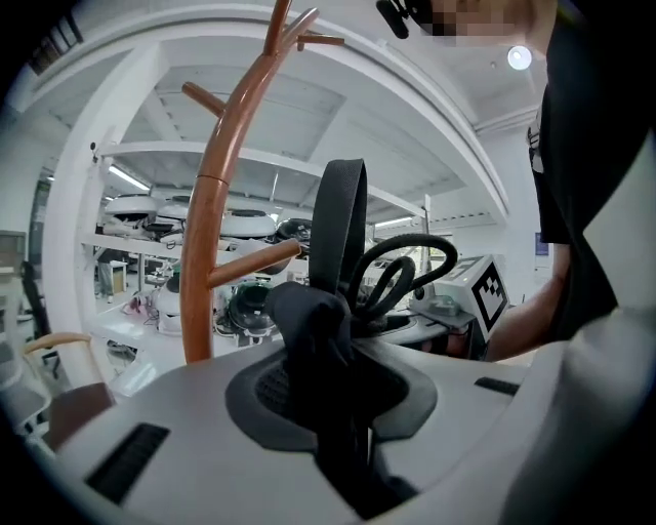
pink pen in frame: no
